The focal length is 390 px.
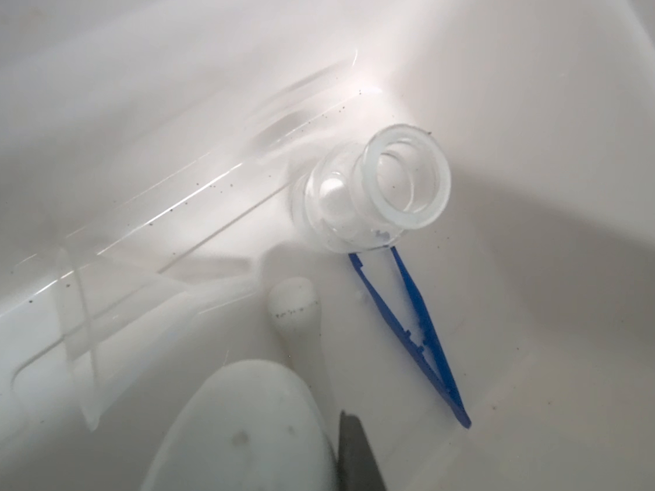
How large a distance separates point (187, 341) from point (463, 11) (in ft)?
0.597

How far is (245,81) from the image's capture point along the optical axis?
0.416 ft

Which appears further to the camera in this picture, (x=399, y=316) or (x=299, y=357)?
(x=399, y=316)

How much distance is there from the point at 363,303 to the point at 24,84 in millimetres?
172

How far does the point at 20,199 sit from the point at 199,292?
90 mm

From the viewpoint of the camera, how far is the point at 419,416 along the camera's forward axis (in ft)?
0.719

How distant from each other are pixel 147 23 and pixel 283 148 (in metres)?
0.130

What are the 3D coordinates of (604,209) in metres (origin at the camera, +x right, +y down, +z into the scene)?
(0.117, -0.015, 0.168)

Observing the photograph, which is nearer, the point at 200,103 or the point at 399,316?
the point at 200,103

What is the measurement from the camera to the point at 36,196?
10.6 cm

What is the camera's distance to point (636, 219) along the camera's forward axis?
0.529 feet

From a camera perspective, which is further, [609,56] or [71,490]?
[71,490]

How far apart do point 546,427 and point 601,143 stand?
13.2cm

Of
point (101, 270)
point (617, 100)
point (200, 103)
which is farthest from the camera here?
point (101, 270)

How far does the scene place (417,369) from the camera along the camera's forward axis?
22.1 centimetres

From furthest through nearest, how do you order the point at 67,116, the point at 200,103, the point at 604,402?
the point at 604,402
the point at 200,103
the point at 67,116

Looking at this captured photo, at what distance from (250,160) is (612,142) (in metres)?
0.156

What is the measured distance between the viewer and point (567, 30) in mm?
141

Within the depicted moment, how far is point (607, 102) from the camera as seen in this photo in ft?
0.475

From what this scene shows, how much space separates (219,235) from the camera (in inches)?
7.41

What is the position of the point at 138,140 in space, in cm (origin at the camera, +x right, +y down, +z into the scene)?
(-5.8, -3.0, 11.6)

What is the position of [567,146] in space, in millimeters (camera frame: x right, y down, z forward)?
(100, -39, 165)

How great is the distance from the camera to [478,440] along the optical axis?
224 millimetres
